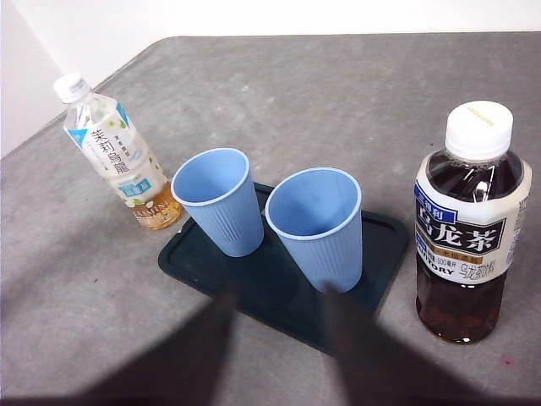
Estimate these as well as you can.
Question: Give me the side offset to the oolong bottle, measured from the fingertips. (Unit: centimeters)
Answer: Right by 10.8 cm.

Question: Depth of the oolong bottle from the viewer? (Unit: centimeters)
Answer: 21.7 cm.

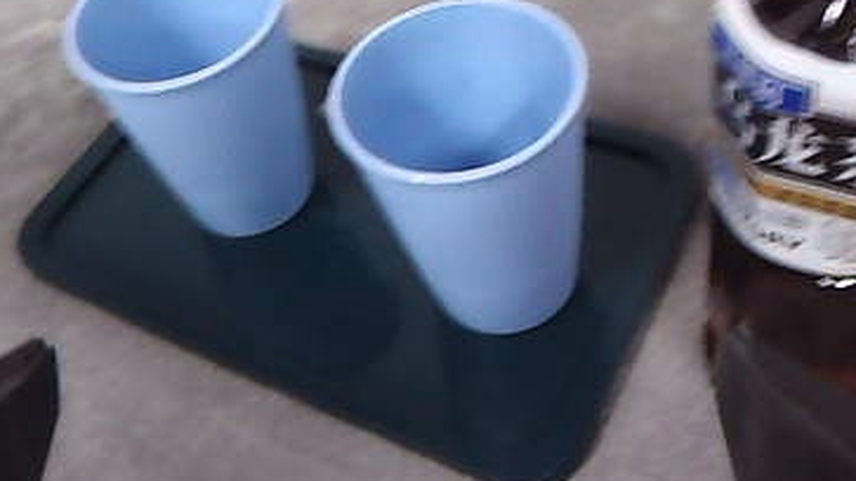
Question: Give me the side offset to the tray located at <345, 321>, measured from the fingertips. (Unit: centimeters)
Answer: Left by 1.7 cm.

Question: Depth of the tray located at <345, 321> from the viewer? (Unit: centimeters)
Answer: 41.3 cm.

